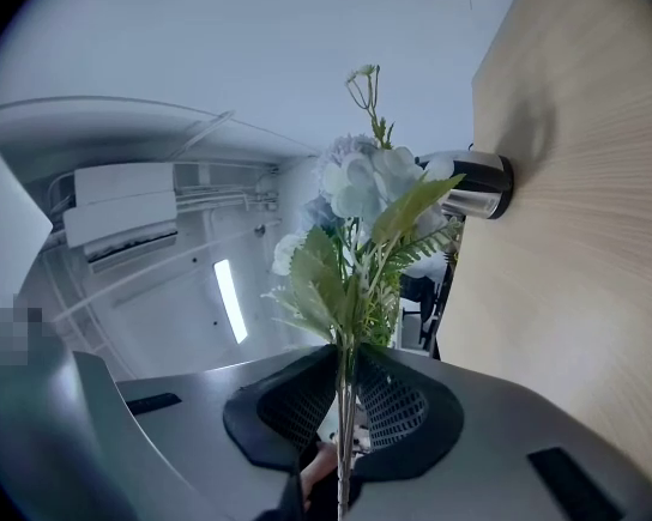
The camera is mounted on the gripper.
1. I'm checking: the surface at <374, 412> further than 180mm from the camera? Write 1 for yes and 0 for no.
0
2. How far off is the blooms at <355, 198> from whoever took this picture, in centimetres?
9.9cm.
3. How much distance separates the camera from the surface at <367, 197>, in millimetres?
98mm.
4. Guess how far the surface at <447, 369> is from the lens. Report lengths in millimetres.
59mm.
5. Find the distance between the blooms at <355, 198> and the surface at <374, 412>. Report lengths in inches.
4.7in.
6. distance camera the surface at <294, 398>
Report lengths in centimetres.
6.9cm.
